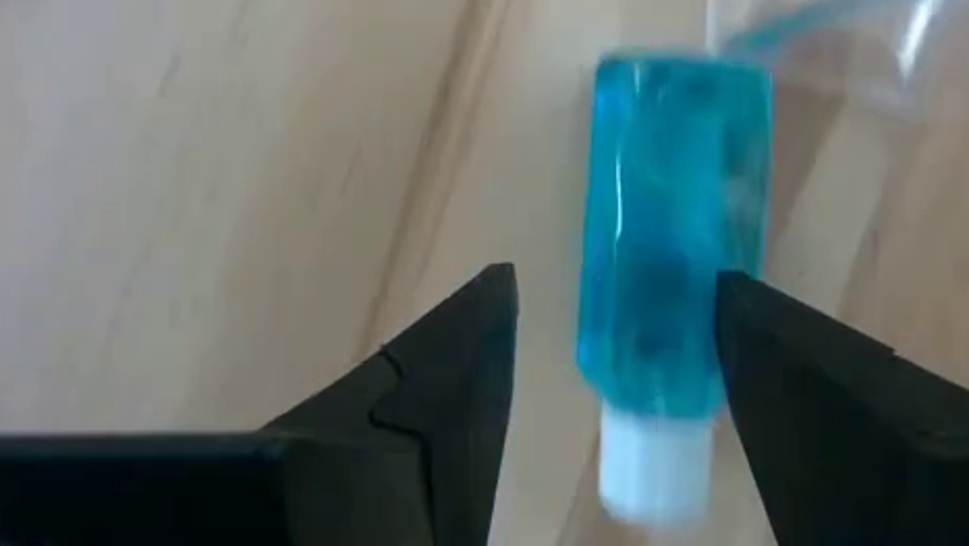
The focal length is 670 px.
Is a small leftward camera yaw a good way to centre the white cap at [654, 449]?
No.

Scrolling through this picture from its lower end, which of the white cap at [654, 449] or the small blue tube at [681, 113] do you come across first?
The white cap.

